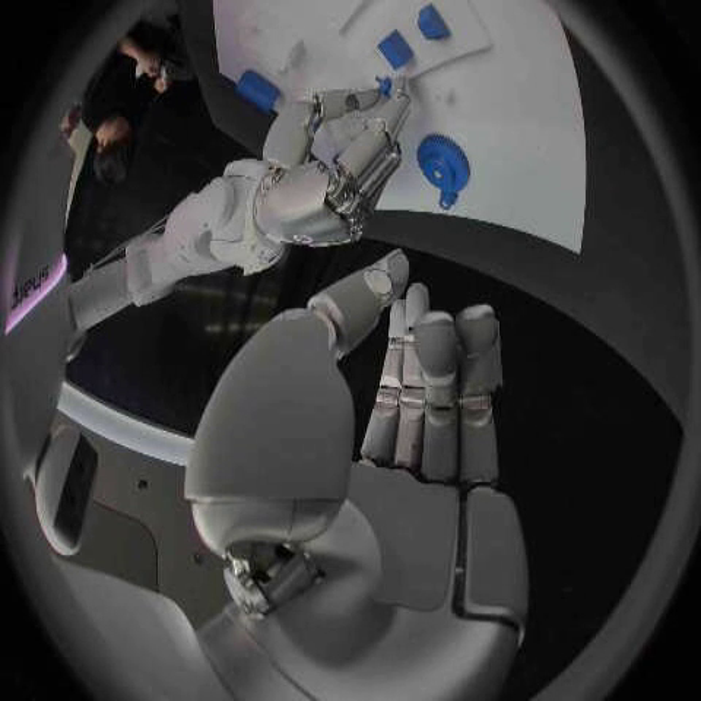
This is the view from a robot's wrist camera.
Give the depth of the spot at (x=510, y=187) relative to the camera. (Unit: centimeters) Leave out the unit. 13.1
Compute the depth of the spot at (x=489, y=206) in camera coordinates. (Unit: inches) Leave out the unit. 6.8
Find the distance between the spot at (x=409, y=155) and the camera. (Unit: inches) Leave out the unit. 7.6
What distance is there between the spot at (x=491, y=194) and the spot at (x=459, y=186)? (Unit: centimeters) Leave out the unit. 3.7
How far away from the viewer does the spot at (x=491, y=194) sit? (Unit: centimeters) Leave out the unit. 15.7
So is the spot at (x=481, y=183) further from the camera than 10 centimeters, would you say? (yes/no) Yes
